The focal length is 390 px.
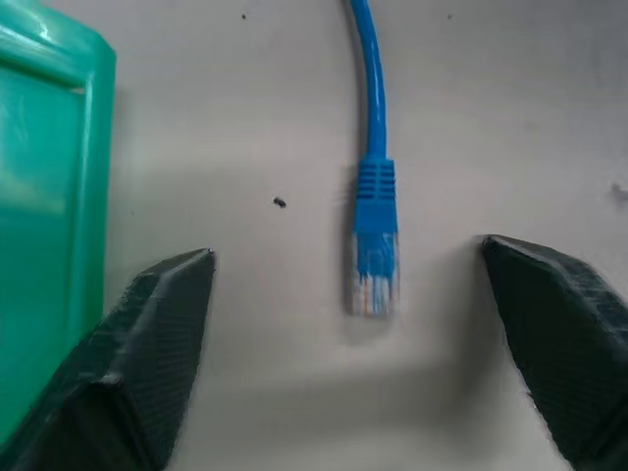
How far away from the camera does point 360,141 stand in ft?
0.340

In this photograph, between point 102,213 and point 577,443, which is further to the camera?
point 102,213

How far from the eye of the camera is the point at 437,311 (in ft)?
0.313

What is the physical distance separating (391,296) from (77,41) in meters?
0.092

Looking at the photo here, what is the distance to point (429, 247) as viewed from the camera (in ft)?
0.326

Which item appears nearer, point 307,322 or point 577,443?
point 577,443

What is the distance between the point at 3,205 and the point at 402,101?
9.3 centimetres

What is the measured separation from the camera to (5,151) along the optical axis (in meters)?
0.073

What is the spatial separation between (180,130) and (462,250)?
0.081 metres

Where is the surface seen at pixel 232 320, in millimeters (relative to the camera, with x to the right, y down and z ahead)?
(-21, 21, 97)

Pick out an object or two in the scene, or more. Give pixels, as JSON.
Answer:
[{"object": "blue cable", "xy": [374, 245]}]

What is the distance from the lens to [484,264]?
0.099 m

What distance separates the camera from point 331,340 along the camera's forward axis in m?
0.097

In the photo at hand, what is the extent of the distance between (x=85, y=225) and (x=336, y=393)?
69 millimetres

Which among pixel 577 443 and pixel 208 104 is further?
pixel 208 104

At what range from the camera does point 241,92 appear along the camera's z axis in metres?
0.105

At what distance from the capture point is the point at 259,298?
9.8 cm

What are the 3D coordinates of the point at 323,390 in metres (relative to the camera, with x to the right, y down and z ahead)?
(0.002, 0.038, 0.095)
